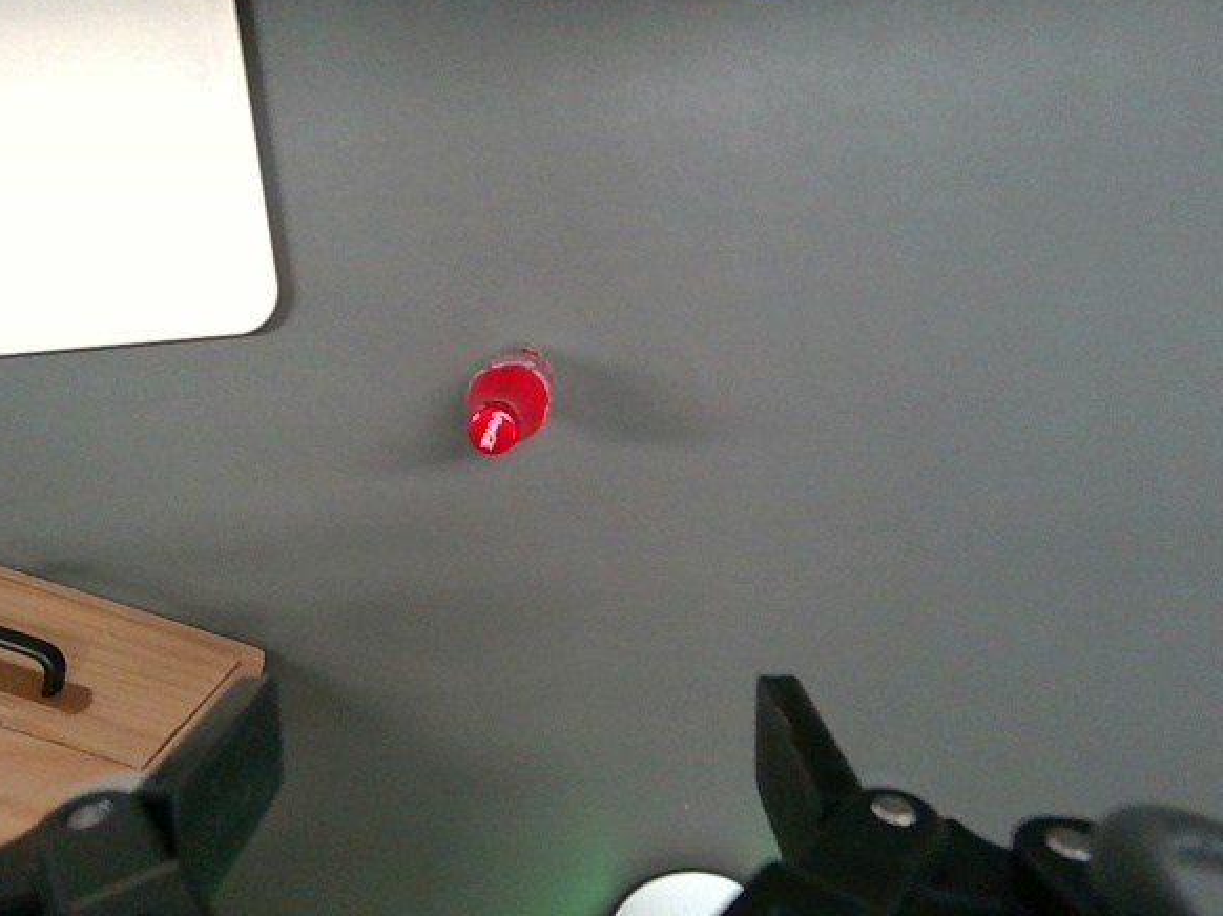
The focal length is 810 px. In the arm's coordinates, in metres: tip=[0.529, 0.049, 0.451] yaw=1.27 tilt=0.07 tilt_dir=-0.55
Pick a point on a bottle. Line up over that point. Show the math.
Bottle: at (511, 389)
Going straight down, the gripper lands at: (560, 364)
Offset right in the picture ~ -0.028 m
Offset up in the picture ~ -0.001 m
Picture right, in the arm's axes = (cos(yaw), sin(yaw)) = (cos(1.27), sin(1.27)) = (0.296, 0.955)
Picture up, in the arm's axes = (-sin(yaw), cos(yaw)) = (-0.955, 0.296)
Move = offset right * picture right + offset up * picture up = -0.028 * (0.296, 0.955) + (-0.001) * (-0.955, 0.296) = (-0.007, -0.027) m
Goal = tip + move = (0.529, 0.049) + (-0.007, -0.027) = (0.522, 0.022) m
Distance to move = sqrt((-0.007)**2 + (-0.027)**2) = 0.028 m
Lined up before the move (within 0.02 m)? 0.028 >= 0.02, so no
